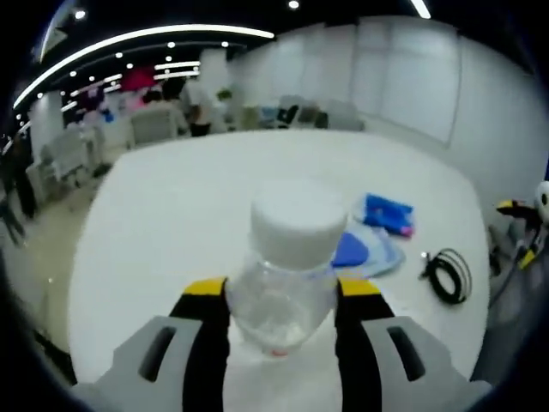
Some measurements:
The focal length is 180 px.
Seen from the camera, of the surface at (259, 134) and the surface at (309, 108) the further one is the surface at (309, 108).
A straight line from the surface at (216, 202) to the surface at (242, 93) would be 512.4 centimeters long.
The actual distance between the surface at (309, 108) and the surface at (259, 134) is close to 165.6 centimeters.
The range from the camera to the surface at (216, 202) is 35.4 centimeters.
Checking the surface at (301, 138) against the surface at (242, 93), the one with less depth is the surface at (301, 138).
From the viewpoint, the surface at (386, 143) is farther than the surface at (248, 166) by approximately 72.1 centimeters.
